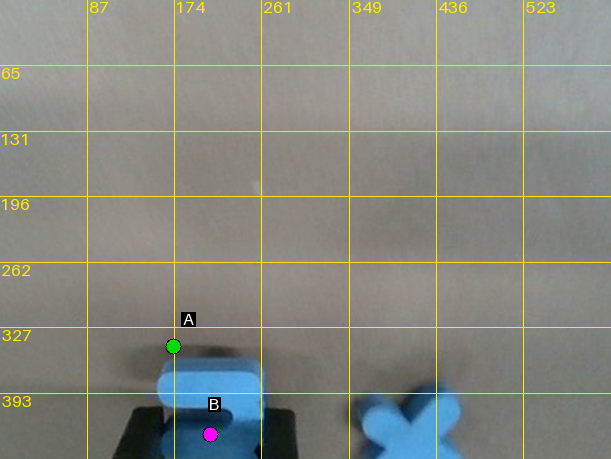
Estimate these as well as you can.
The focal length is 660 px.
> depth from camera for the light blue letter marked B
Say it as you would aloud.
fourteen centimetres
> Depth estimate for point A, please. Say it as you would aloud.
sixteen centimetres
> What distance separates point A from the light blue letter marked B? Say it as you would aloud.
three centimetres
